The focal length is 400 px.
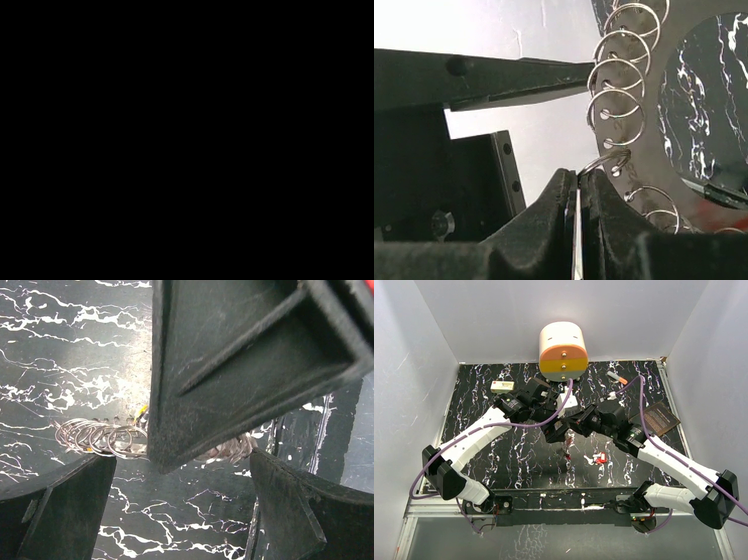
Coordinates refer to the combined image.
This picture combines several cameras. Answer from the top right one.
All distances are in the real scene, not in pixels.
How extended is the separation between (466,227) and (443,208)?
0.02 metres

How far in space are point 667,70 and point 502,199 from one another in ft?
1.33

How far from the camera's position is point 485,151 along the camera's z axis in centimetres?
20.2

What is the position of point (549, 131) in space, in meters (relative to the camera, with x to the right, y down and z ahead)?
(-0.023, -0.017, 0.782)

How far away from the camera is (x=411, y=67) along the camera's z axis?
0.14 metres

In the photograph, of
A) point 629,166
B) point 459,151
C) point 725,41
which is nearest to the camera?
point 629,166

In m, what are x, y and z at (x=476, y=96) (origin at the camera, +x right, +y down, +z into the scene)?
(-0.031, -0.017, 0.150)

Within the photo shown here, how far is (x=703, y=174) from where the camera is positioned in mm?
541

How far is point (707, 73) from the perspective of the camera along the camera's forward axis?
456mm

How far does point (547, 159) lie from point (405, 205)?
0.64 meters

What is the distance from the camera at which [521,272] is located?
4.5cm

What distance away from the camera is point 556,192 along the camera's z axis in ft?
0.37

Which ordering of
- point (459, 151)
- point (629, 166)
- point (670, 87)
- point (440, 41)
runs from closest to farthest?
point (629, 166)
point (459, 151)
point (670, 87)
point (440, 41)

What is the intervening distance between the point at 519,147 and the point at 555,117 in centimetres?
9.0

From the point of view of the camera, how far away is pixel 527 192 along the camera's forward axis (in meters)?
0.79

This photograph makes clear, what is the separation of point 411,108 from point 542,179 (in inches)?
26.02

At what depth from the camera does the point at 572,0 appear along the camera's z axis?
748 mm

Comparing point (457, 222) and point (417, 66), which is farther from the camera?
point (457, 222)

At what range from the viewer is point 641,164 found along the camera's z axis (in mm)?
167

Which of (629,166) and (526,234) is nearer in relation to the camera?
(526,234)

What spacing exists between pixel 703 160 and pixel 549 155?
340mm

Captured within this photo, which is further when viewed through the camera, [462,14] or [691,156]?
[462,14]

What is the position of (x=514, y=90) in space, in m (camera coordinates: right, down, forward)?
(-0.018, -0.019, 0.154)
